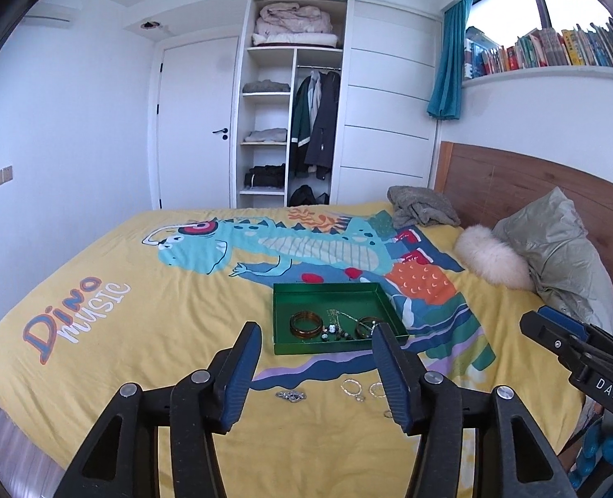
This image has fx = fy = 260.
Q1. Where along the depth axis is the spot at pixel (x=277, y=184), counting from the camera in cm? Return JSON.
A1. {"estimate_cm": 192.2}

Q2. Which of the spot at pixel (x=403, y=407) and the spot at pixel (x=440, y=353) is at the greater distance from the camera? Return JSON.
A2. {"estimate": "spot at pixel (x=440, y=353)"}

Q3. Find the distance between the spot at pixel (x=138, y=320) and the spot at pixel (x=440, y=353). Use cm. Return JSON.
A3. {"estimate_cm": 73.8}

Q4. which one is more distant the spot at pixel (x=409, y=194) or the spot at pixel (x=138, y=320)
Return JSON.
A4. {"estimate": "spot at pixel (x=409, y=194)"}

